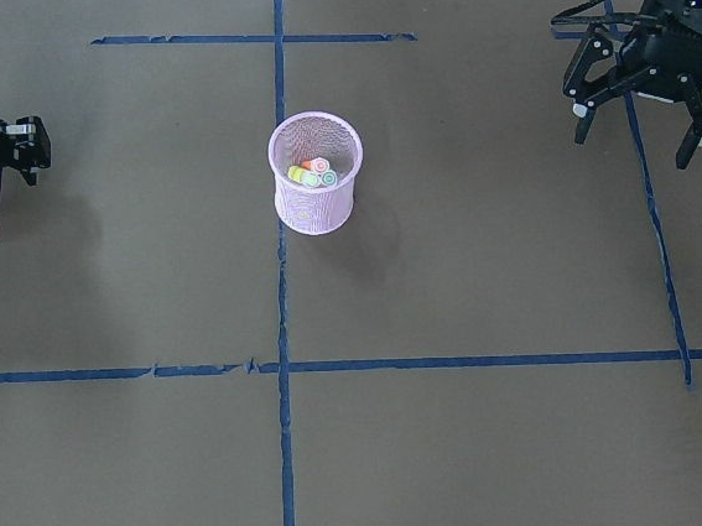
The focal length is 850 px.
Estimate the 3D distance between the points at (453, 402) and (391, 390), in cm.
6.1
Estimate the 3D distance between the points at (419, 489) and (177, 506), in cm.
22.2
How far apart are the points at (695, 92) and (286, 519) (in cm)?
50.9
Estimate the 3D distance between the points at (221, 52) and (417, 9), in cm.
24.0
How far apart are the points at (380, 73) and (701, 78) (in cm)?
38.4
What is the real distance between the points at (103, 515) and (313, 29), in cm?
58.5
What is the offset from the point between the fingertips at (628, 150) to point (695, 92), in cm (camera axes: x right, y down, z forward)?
3.2, -3.8, -6.8
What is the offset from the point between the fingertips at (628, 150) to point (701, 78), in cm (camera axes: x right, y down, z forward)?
3.6, -4.9, -7.0
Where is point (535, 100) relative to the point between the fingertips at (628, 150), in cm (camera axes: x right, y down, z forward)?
-3.6, -8.5, 21.0
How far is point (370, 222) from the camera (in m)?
0.904
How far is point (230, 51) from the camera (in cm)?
98.3
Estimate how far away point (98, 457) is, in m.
0.788
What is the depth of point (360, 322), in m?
0.853
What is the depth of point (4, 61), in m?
0.966
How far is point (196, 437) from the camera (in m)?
0.805
